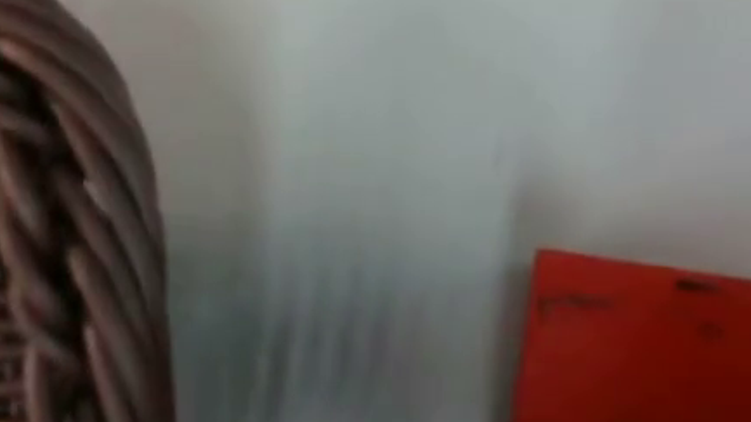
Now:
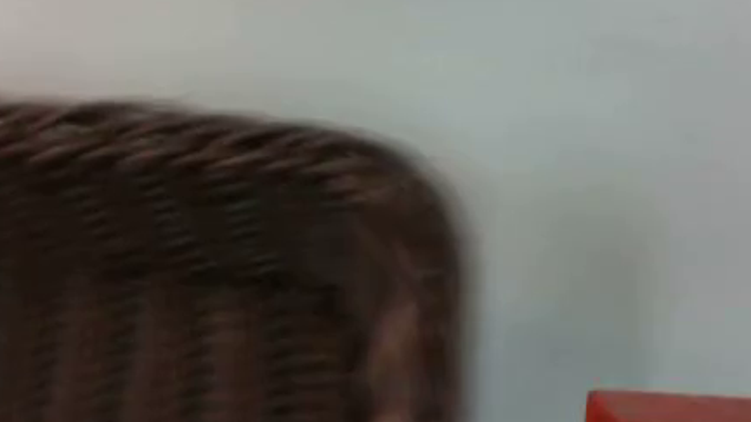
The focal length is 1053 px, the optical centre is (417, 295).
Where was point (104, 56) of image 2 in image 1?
out of view
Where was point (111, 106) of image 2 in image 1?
out of view
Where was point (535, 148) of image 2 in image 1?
out of view
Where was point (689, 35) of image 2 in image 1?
out of view
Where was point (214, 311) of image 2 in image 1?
out of view
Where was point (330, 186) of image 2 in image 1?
out of view
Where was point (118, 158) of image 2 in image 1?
out of view
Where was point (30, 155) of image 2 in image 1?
out of view
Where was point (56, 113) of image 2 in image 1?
out of view
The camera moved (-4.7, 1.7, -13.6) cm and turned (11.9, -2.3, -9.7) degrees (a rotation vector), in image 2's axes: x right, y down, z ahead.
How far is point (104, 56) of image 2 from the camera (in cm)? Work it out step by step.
Match in image 1: out of view, so can't triangulate
Depth: about 35.0 cm
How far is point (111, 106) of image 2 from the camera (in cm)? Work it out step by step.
Match in image 1: out of view, so can't triangulate
Depth: about 27.5 cm
